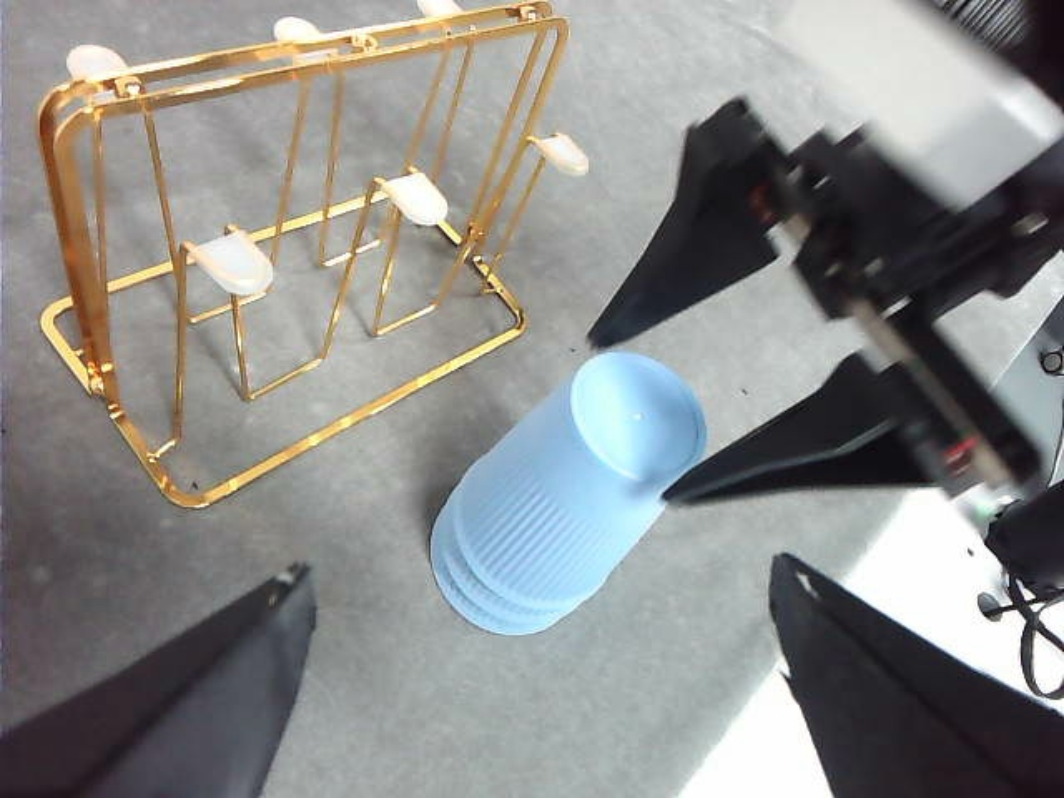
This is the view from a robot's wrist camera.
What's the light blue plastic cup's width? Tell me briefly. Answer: It measures about 6.8 centimetres.
